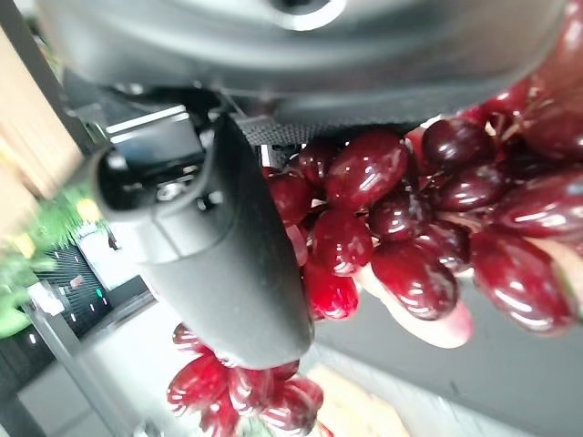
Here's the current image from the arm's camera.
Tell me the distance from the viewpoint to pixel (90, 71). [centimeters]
About 4.4cm
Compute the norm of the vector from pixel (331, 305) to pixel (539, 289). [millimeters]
About 60mm
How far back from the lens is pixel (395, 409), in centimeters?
About 65.6cm
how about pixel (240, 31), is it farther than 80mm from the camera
No
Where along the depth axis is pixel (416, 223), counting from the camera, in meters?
About 0.095m
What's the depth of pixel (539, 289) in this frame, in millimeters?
About 69mm
